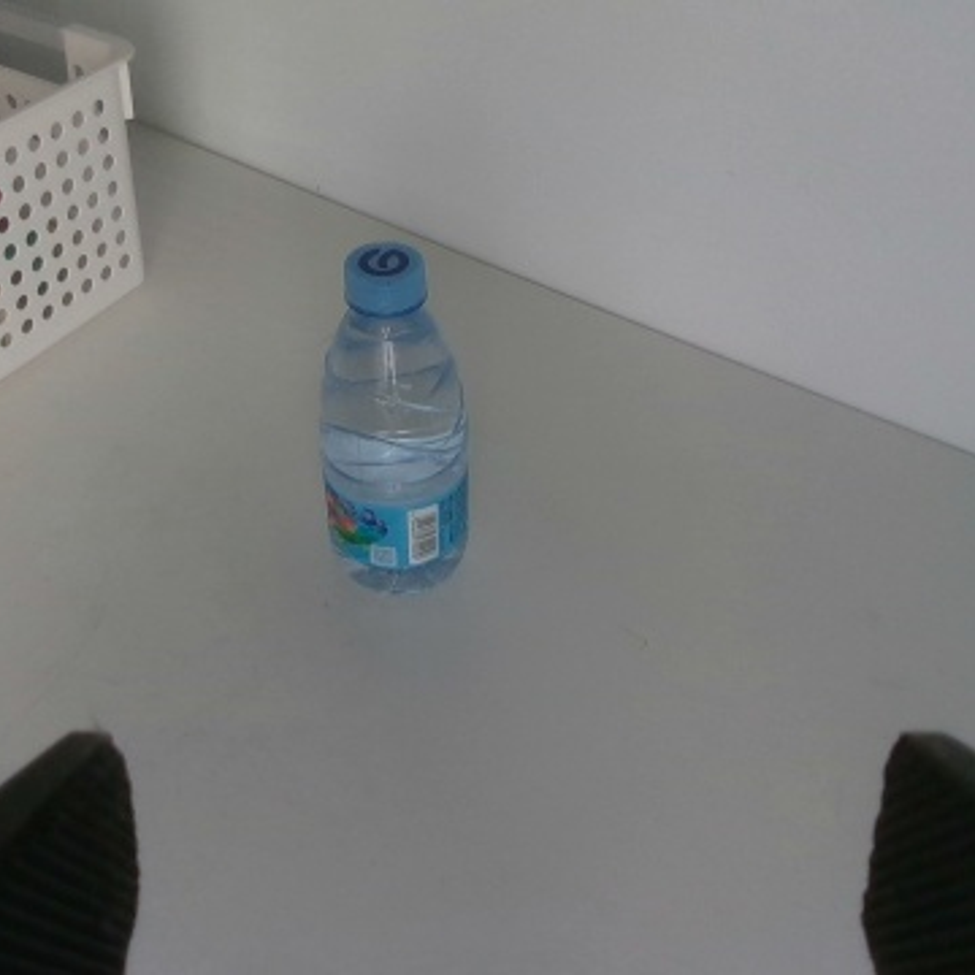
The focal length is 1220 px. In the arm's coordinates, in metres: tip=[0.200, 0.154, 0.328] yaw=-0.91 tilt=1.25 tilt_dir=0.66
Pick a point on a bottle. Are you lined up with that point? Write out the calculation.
Bottle: at (399, 431)
Where the gripper would land if lowered straight down: below the picture
Gap right in the picture ≈ -0.023 m
Gap up in the picture ≈ 0.316 m
Picture right, in the arm's axes = (cos(yaw), sin(yaw)) = (cos(-0.91), sin(-0.91)) = (0.614, -0.790)
Picture up, in the arm's axes = (-sin(yaw), cos(yaw)) = (0.790, 0.614)
Move = gap right * picture right + gap up * picture up = -0.023 * (0.614, -0.790) + 0.316 * (0.790, 0.614) = (0.236, 0.212) m
Goal = tip + move = (0.200, 0.154) + (0.236, 0.212) = (0.436, 0.366) m
Distance to move = sqrt(0.236^2 + 0.212^2) = 0.317 m
Lined up (within 0.02 m)? 0.317 >= 0.02, so no
